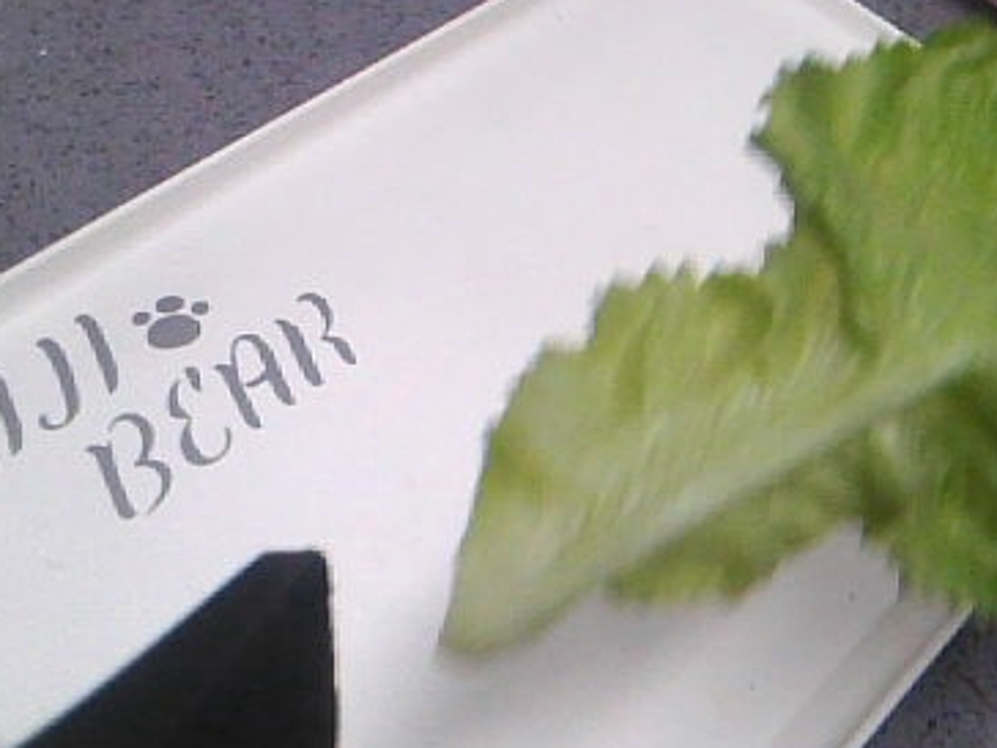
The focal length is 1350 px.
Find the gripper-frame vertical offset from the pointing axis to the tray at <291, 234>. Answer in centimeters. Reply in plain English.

The TCP, moving up or down in gripper coordinates to center on the tray at <291, 234>, needs to go 7.2 centimeters down.

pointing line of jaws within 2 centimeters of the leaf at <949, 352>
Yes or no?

No

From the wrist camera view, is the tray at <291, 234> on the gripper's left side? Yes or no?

Yes

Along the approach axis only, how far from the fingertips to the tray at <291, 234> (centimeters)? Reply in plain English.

Ignoring sideways offset, the tray at <291, 234> is ahead of the fingertips along the approach axis by 30.7 centimeters.

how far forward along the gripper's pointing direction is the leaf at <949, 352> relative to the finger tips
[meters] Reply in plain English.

For the fingertips to be even with the leaf at <949, 352>, the arm must advance 0.090 meters.

